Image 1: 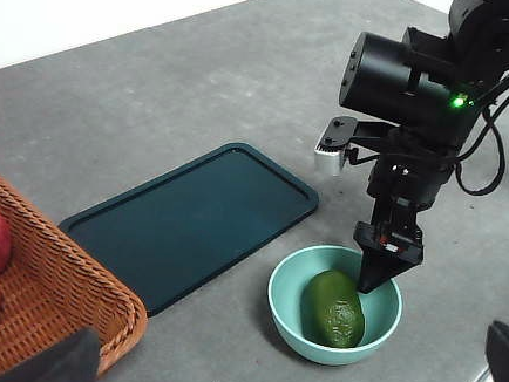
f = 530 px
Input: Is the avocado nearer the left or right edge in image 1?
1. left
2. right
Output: 2
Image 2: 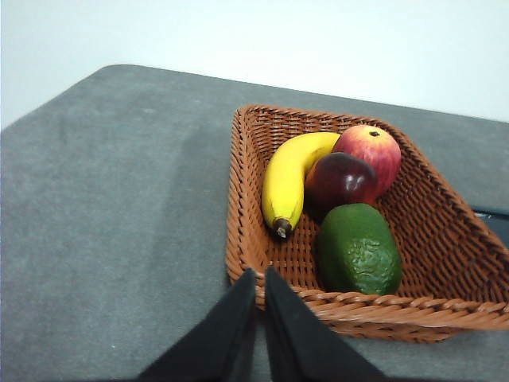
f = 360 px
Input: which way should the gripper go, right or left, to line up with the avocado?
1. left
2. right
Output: 2
